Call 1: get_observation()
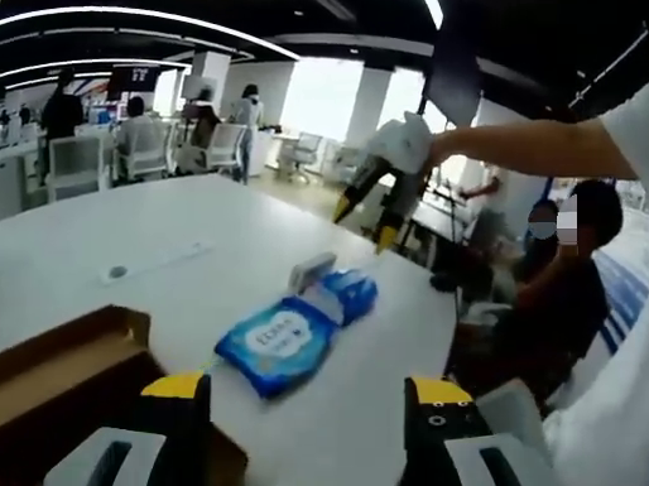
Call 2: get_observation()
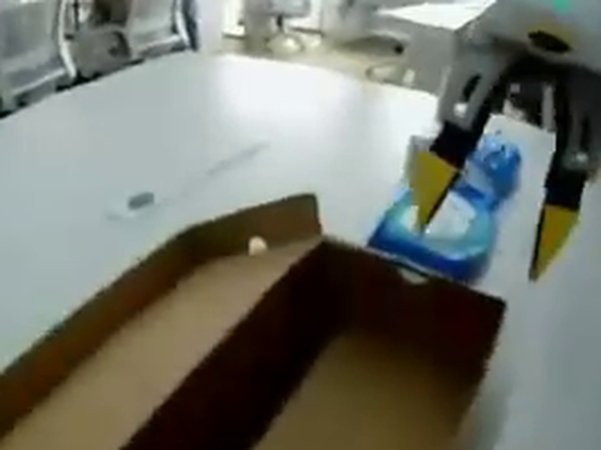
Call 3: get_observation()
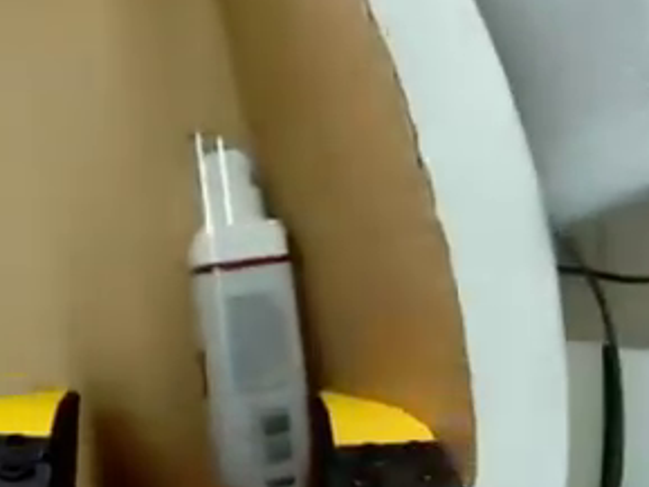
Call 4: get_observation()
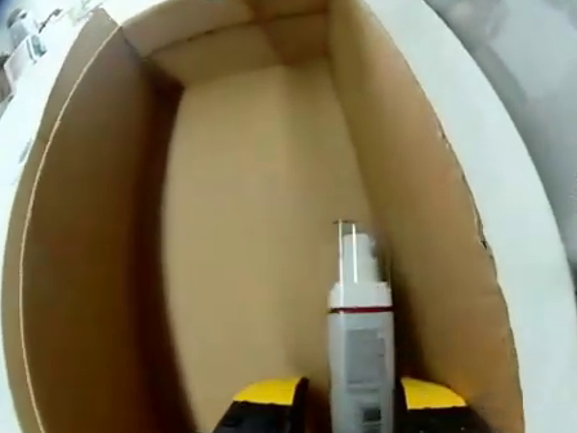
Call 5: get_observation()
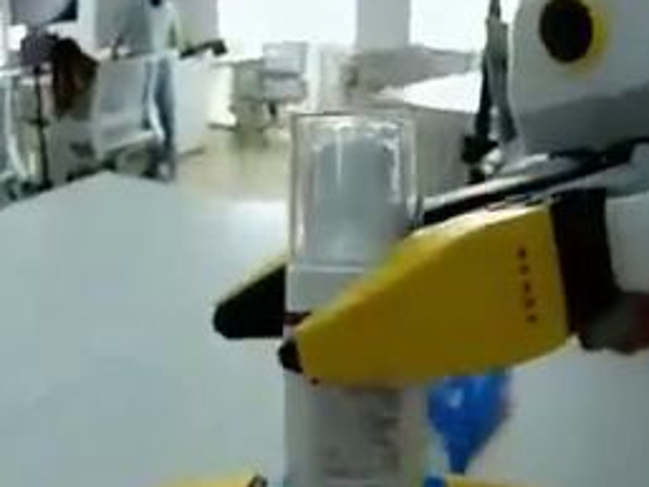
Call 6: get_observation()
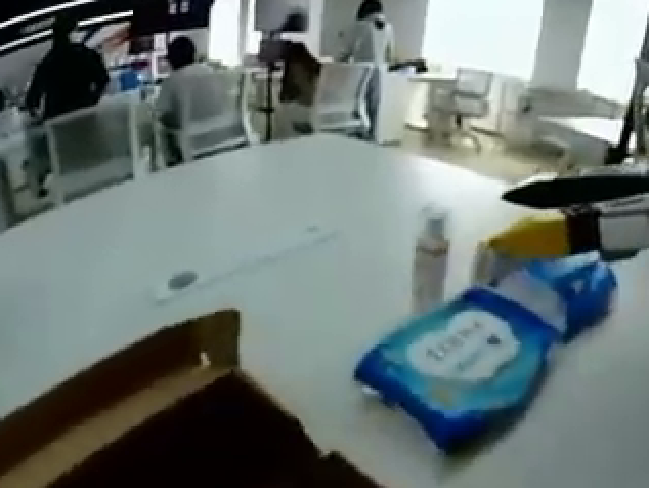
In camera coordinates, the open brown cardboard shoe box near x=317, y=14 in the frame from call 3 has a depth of 104 millimetres.
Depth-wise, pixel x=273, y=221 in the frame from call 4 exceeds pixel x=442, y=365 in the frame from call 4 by 73 millimetres.
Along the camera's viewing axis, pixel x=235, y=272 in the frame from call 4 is 144 millimetres out.
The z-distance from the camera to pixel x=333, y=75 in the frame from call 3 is 104 millimetres.
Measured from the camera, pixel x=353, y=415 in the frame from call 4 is 77 millimetres away.
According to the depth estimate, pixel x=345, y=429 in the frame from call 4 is 75 millimetres from the camera.
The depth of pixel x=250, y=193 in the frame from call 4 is 160 millimetres.
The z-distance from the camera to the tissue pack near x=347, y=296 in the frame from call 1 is 496 millimetres.
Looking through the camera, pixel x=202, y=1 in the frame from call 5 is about 5079 millimetres away.
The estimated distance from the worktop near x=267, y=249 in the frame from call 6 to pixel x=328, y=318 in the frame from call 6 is 192 millimetres.
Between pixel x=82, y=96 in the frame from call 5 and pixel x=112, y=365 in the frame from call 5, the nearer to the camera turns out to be pixel x=112, y=365 in the frame from call 5.
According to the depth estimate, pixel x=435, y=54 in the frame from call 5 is 4361 millimetres from the camera.
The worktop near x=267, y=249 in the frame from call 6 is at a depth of 616 millimetres.
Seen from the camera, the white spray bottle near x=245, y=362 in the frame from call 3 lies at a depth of 117 millimetres.
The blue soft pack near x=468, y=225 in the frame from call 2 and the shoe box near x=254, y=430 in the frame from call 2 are 324 millimetres apart.
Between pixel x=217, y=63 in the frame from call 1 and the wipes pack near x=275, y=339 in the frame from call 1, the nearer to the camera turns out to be the wipes pack near x=275, y=339 in the frame from call 1.
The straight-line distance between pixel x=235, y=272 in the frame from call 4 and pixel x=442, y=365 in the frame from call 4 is 111 millimetres.
